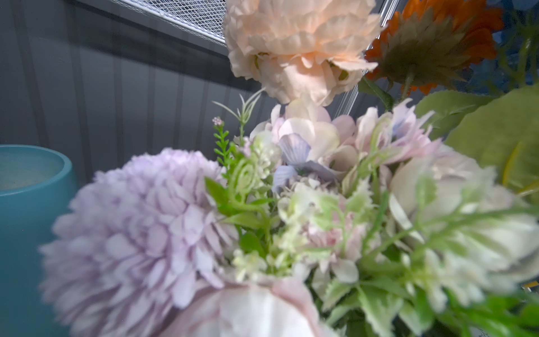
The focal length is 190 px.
Gripper shoves the orange daisy at (435,39) sideways, camera view: which way does it go, left or right?
right
Suppose the image is cut in two down the middle and only the right piece is saved. Is the big leaf at (452,104) in the saved piece?
yes
